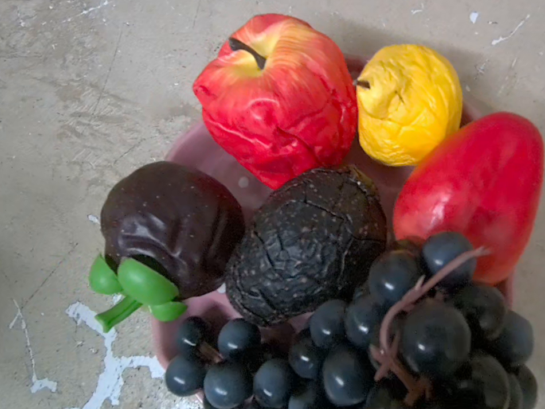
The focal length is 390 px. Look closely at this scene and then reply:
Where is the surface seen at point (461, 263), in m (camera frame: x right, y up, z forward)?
(0.059, -0.017, 0.109)

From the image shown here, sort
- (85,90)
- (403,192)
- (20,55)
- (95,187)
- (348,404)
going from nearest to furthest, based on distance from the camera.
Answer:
(348,404), (403,192), (95,187), (85,90), (20,55)

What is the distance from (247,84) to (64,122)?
0.601 ft

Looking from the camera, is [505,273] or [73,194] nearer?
[505,273]

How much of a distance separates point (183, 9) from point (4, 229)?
0.17m

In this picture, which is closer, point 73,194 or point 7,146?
point 73,194

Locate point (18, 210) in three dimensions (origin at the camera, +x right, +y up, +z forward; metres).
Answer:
(-0.152, -0.004, 0.298)

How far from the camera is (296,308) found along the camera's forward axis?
0.552 feet

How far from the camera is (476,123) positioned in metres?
0.15

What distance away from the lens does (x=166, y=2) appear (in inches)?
12.03

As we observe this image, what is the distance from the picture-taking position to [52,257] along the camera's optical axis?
0.28 m

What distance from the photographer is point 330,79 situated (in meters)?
0.17

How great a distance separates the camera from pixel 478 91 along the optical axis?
0.21 metres

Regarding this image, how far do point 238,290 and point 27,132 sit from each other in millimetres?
214

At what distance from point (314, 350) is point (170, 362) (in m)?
0.09

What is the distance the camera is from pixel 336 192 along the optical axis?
16.3cm

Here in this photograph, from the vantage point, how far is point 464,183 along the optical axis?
5.45 inches

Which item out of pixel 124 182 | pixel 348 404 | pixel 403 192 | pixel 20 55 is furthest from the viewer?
pixel 20 55

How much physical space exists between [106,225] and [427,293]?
0.464ft

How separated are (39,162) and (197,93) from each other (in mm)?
165

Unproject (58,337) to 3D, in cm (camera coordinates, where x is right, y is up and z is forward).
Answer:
(-11.6, -7.2, 26.4)

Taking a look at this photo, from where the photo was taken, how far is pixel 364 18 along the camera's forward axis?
0.25 metres

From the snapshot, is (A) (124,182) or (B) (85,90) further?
(B) (85,90)
